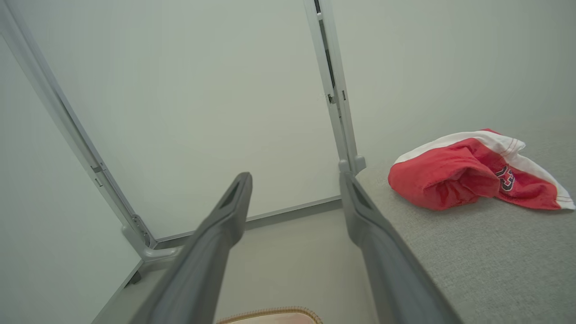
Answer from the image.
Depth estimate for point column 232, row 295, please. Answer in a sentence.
Point column 232, row 295 appears at a camera distance of 72.9 centimetres.
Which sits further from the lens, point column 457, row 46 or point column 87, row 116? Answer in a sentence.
Measured from the camera, the farther of point column 87, row 116 and point column 457, row 46 is point column 87, row 116.
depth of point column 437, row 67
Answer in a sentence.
The estimated depth of point column 437, row 67 from the camera is 74.6 centimetres.
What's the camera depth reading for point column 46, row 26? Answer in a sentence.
Point column 46, row 26 lies at roughly 71.4 centimetres from the camera.
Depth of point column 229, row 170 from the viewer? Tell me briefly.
The camera depth at point column 229, row 170 is 91.1 centimetres.
